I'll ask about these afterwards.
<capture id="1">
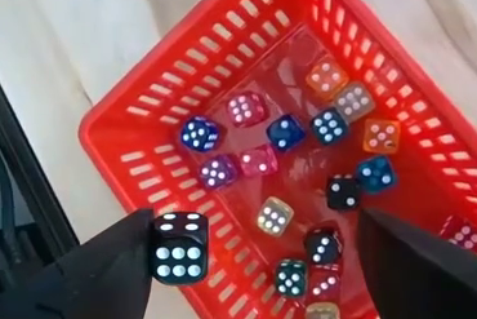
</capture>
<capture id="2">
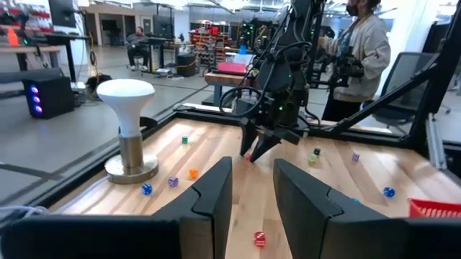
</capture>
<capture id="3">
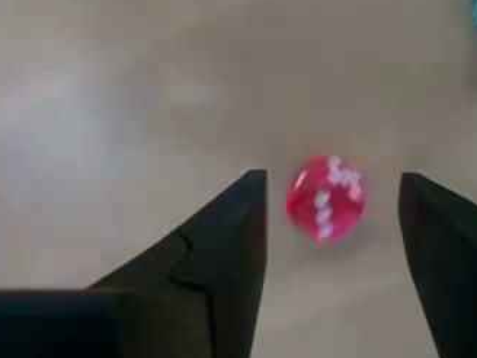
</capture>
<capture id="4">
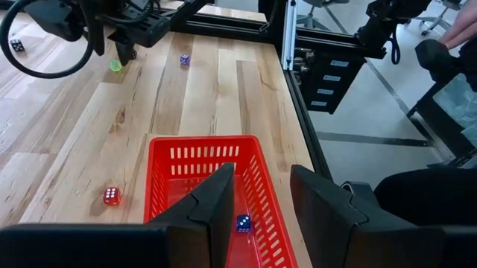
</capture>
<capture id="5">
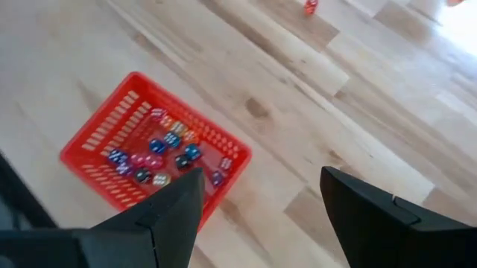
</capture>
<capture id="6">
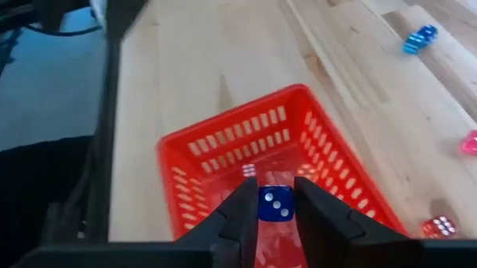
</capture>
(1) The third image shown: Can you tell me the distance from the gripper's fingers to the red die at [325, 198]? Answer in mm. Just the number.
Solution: 9
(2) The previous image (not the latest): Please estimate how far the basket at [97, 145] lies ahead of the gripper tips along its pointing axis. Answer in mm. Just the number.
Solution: 140
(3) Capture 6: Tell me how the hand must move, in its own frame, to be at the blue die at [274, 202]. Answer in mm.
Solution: 3 left / 3 down / 10 back
